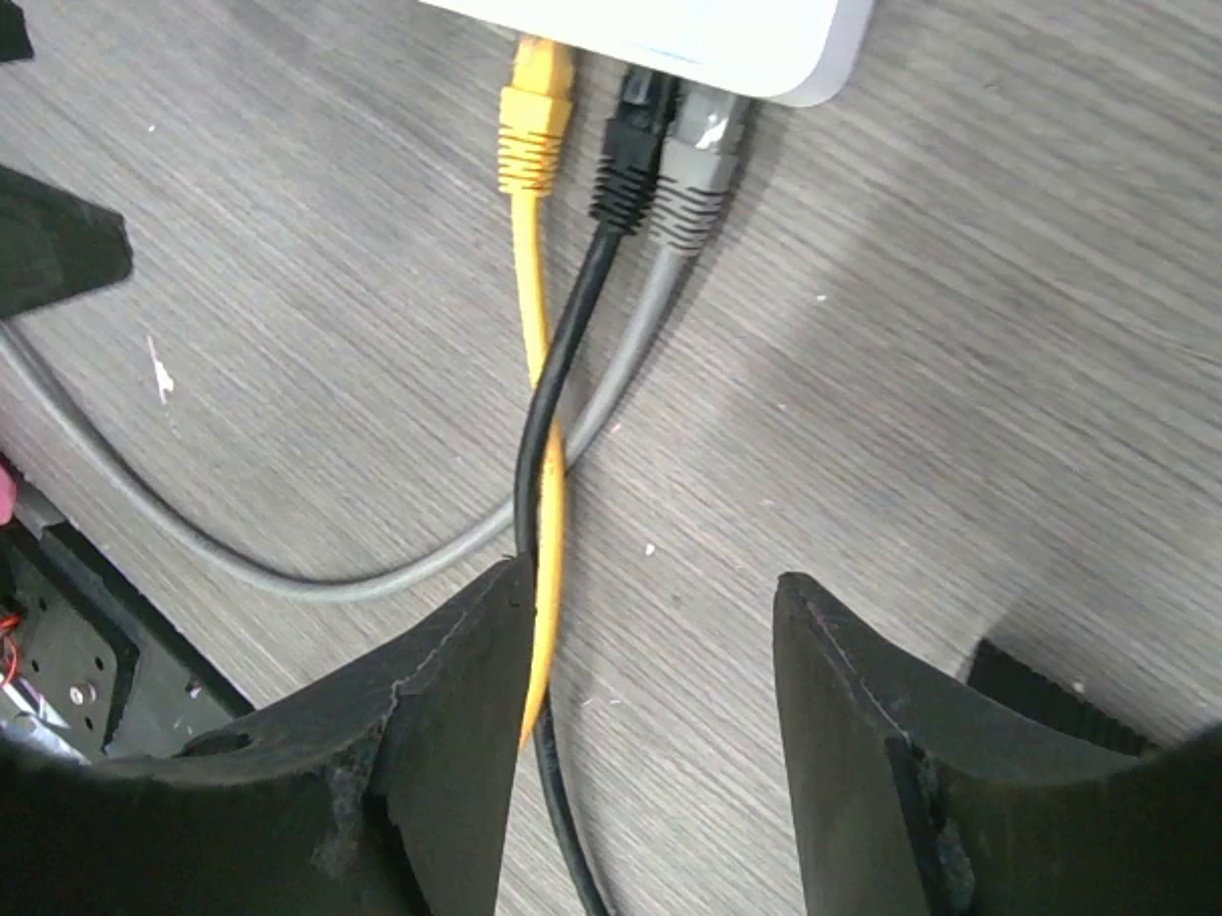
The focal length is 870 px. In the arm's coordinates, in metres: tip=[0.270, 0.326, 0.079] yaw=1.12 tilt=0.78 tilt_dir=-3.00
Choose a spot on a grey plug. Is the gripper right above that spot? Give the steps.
Grey plug: pixel (701, 166)
Where the gripper would land: (781, 496)
Error right in the image ≈ -0.018 m
Error up in the image ≈ 0.074 m
Image right, in the arm's axes = (cos(yaw), sin(yaw)) = (cos(1.12), sin(1.12)) = (0.436, 0.900)
Image up, in the arm's axes = (-sin(yaw), cos(yaw)) = (-0.900, 0.436)
Move = error right * image right + error up * image up = -0.018 * (0.436, 0.900) + 0.074 * (-0.900, 0.436) = (-0.074, 0.016) m
Goal = tip + move = (0.270, 0.326) + (-0.074, 0.016) = (0.196, 0.342) m
Distance to move = sqrt((-0.074)^2 + 0.016^2) = 0.076 m
Lined up (within 0.02 m)? 0.076 >= 0.02, so no
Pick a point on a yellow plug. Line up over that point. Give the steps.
Yellow plug: pixel (534, 97)
Where the gripper would land: (781, 496)
Error right in the image ≈ -0.054 m
Error up in the image ≈ 0.088 m
Image right, in the arm's axes = (cos(yaw), sin(yaw)) = (cos(1.12), sin(1.12)) = (0.436, 0.900)
Image up, in the arm's axes = (-sin(yaw), cos(yaw)) = (-0.900, 0.436)
Move = error right * image right + error up * image up = -0.054 * (0.436, 0.900) + 0.088 * (-0.900, 0.436) = (-0.103, -0.010) m
Goal = tip + move = (0.270, 0.326) + (-0.103, -0.010) = (0.167, 0.316) m
Distance to move = sqrt((-0.103)^2 + (-0.010)^2) = 0.103 m
Lined up before the move (within 0.02 m)? 0.103 >= 0.02, so no
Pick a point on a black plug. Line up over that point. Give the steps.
Black plug: pixel (629, 135)
Where the gripper would land: (781, 496)
Error right in the image ≈ -0.032 m
Error up in the image ≈ 0.080 m
Image right, in the arm's axes = (cos(yaw), sin(yaw)) = (cos(1.12), sin(1.12)) = (0.436, 0.900)
Image up, in the arm's axes = (-sin(yaw), cos(yaw)) = (-0.900, 0.436)
Move = error right * image right + error up * image up = -0.032 * (0.436, 0.900) + 0.080 * (-0.900, 0.436) = (-0.086, 0.006) m
Goal = tip + move = (0.270, 0.326) + (-0.086, 0.006) = (0.184, 0.332) m
Distance to move = sqrt((-0.086)^2 + 0.006^2) = 0.086 m
Lined up before the move (within 0.02 m)? 0.086 >= 0.02, so no
